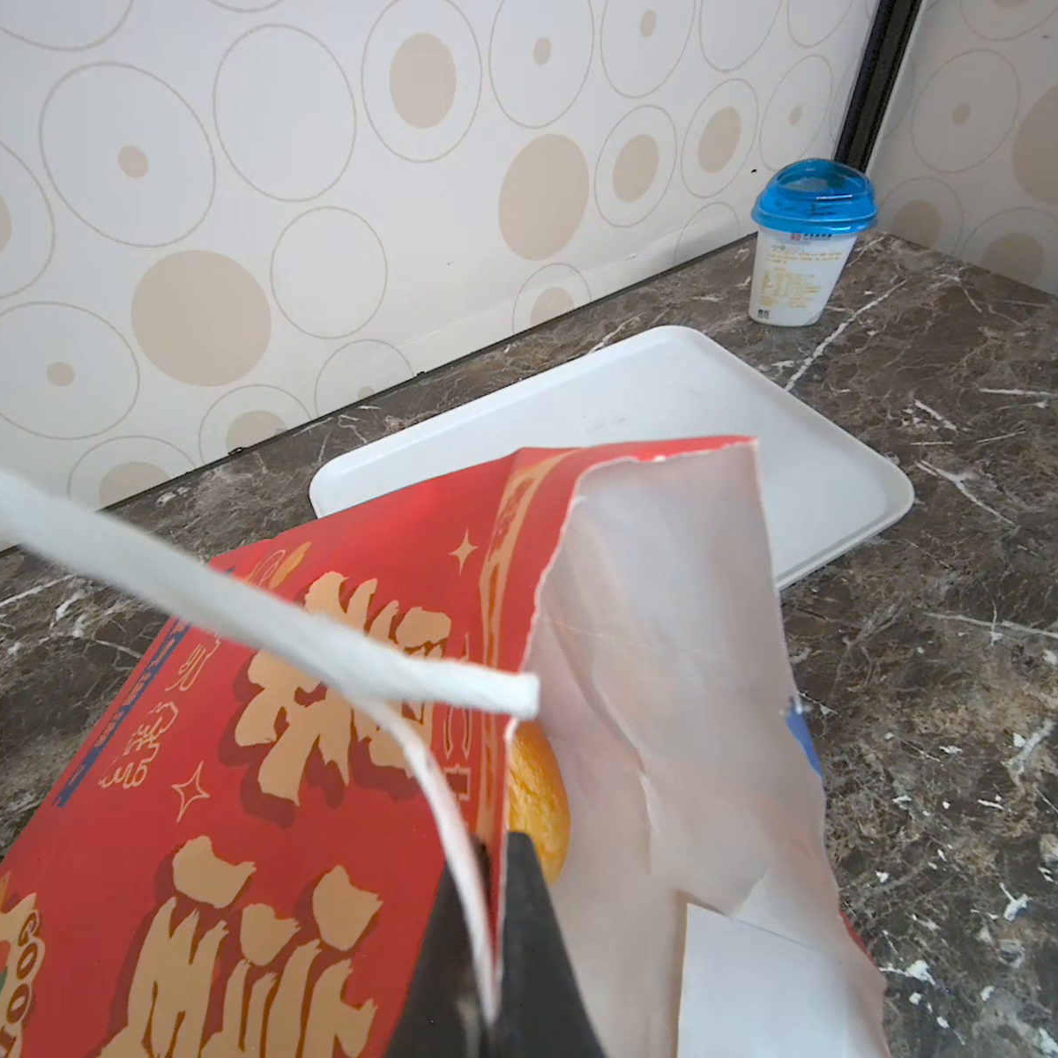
1. need distance the blue-lidded container at (816, 207) to the white tray at (658, 387)
186 millimeters
2. From this photo, how wide is the blue-lidded container at (816, 207)?
91 millimeters
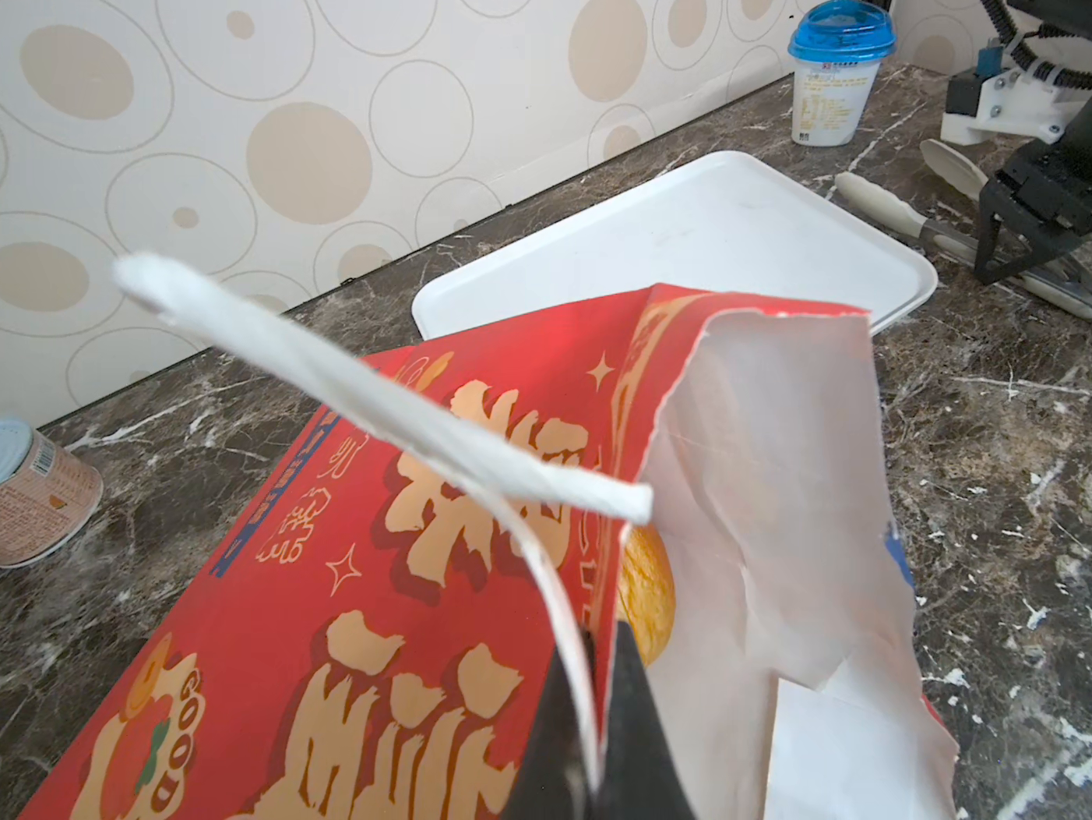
3. need distance the white plastic tray at (716, 227) to the blue-lidded container at (841, 45)
202 millimeters
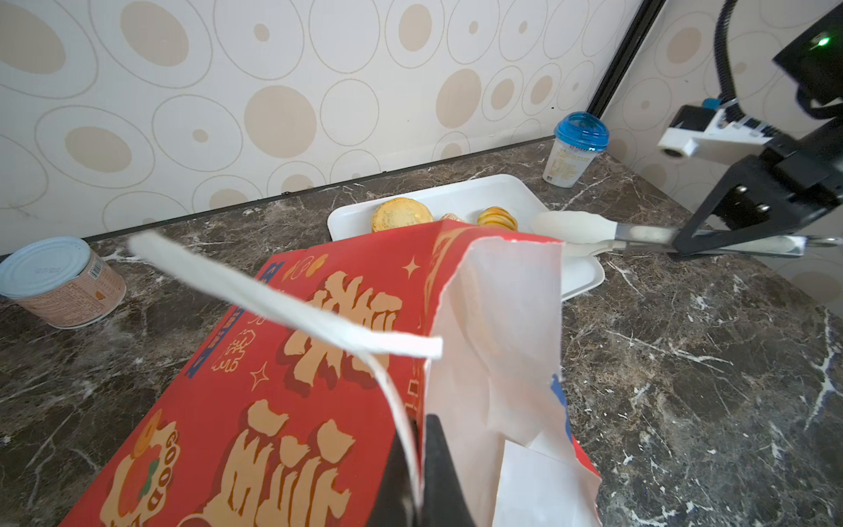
4. need distance the tin can at (71, 271) to the blue-lidded cup at (581, 132)
731 millimeters
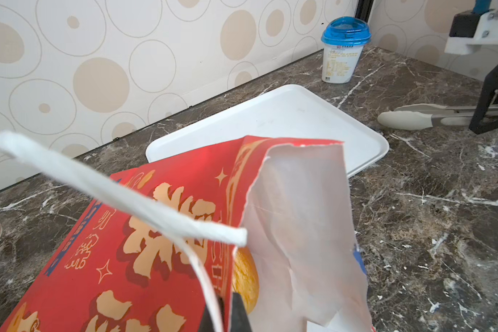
5. need distance the white tray at (288, 112) to the blue-lidded container at (346, 37)
187 millimeters
